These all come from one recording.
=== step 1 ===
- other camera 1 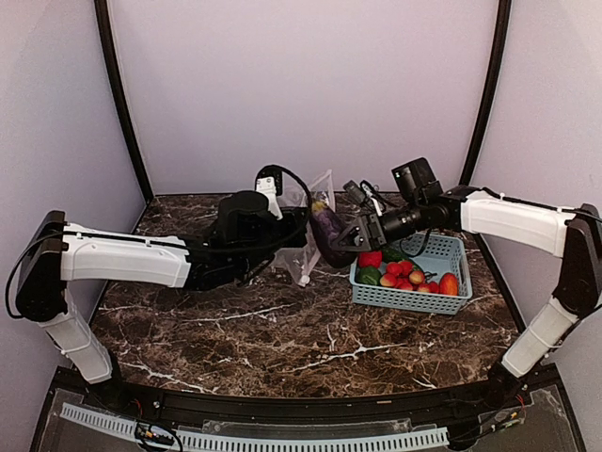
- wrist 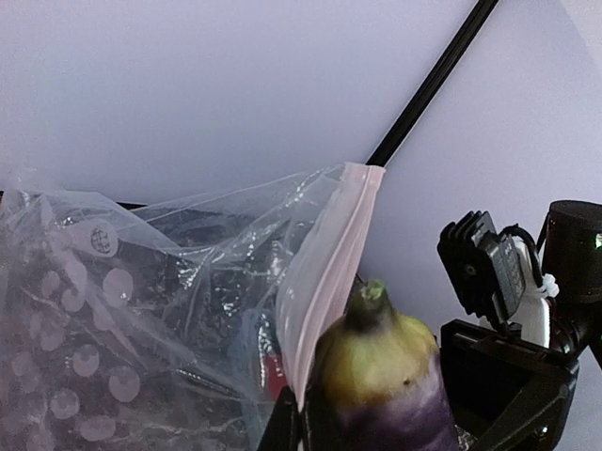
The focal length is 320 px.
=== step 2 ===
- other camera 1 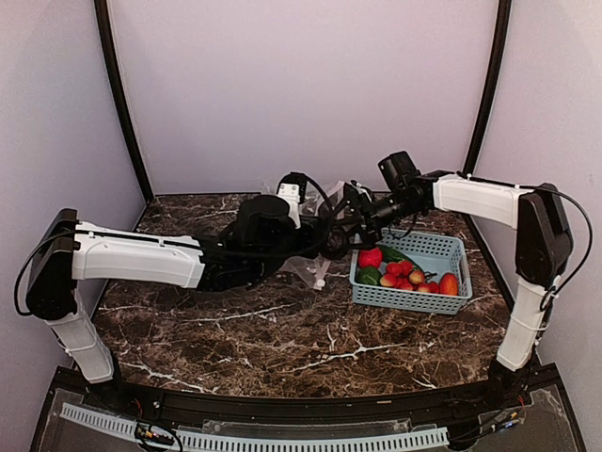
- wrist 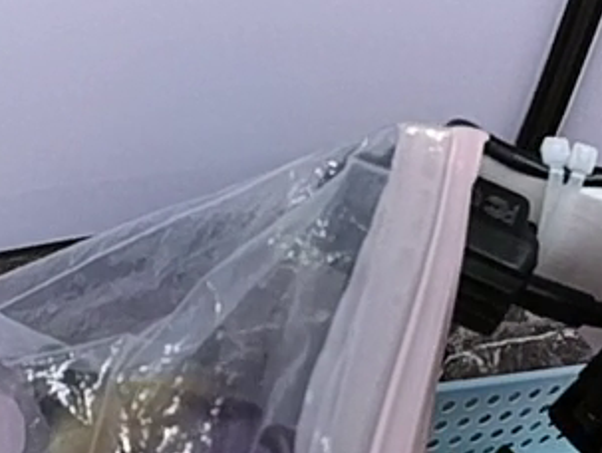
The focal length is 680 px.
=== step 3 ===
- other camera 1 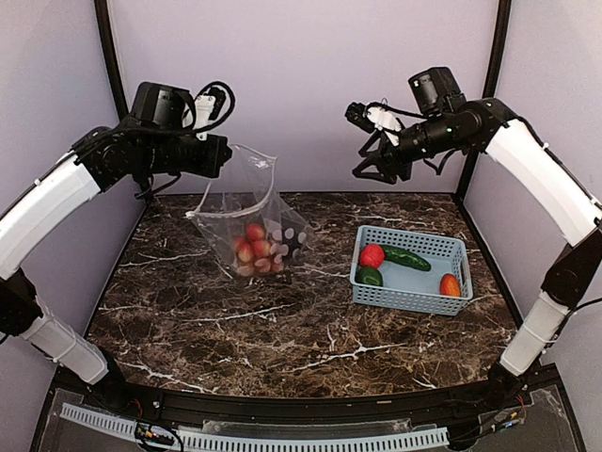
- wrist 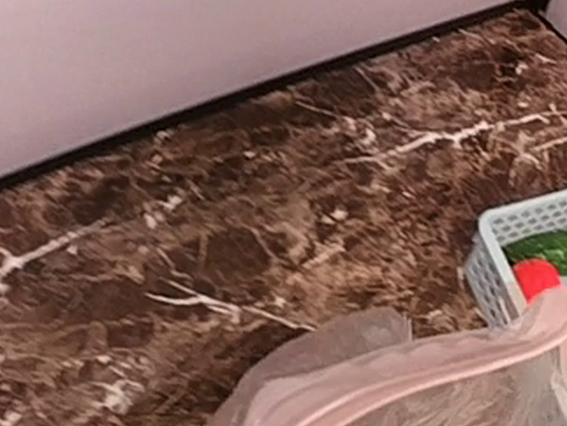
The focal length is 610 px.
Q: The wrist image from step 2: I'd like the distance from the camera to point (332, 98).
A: 61.1 centimeters.
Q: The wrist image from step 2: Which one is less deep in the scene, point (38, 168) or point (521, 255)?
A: Point (521, 255).
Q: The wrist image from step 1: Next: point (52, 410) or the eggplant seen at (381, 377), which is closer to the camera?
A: The eggplant seen at (381, 377).
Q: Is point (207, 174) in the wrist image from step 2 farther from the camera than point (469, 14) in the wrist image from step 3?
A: Nope.
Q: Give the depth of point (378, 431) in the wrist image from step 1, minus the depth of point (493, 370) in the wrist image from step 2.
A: -40.6 centimeters.
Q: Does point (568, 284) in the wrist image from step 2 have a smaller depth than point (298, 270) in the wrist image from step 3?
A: Yep.
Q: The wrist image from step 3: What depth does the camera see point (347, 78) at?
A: 68.3 centimeters.
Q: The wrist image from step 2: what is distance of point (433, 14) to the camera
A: 61.0 centimeters.
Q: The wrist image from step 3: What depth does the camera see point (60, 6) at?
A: 47.6 centimeters.
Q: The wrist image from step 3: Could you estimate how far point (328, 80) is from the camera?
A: 67.8 centimeters.
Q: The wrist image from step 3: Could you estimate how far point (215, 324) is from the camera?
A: 50.1 centimeters.
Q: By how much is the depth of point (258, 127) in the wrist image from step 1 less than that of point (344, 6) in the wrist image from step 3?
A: 10.1 centimeters.
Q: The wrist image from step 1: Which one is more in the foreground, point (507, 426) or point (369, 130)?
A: Point (507, 426).
